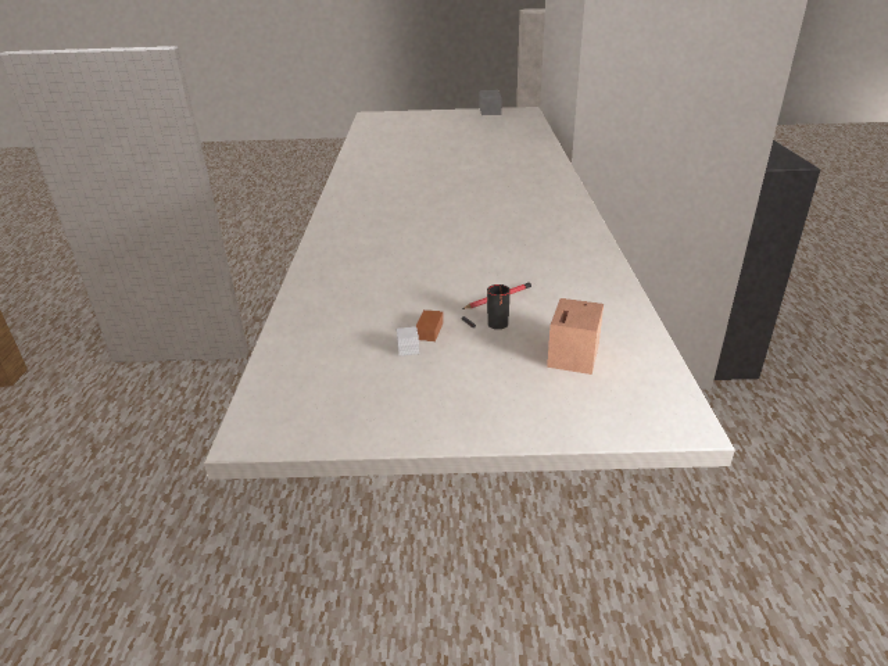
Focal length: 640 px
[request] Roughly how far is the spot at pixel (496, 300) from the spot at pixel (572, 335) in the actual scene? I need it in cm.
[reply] 15 centimeters
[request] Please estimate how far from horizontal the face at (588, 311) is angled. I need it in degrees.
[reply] 0°
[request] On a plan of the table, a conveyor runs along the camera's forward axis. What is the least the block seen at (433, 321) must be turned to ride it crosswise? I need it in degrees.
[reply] 78°
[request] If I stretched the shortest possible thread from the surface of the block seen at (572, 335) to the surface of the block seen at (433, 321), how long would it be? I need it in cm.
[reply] 17 centimeters
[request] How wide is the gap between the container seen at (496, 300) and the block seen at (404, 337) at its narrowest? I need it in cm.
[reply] 12 centimeters
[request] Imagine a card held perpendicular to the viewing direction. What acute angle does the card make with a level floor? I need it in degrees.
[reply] 58°
